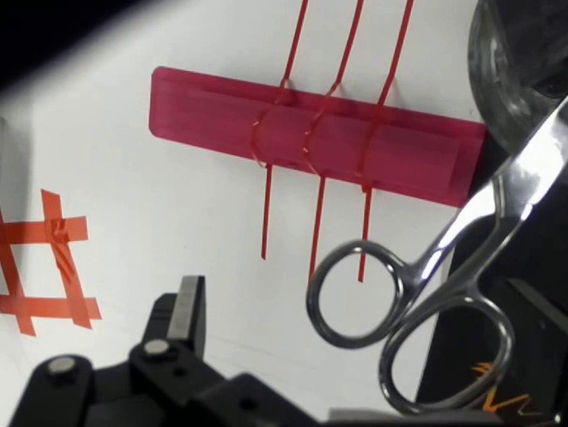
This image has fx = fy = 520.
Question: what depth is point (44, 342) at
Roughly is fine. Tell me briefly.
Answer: From the viewpoint of this photo, point (44, 342) is 0.43 m away.

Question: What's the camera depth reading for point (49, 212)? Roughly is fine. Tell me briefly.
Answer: In camera coordinates, point (49, 212) has a depth of 0.38 m.

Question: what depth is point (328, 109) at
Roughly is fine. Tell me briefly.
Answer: From the lens, point (328, 109) is about 0.29 m away.

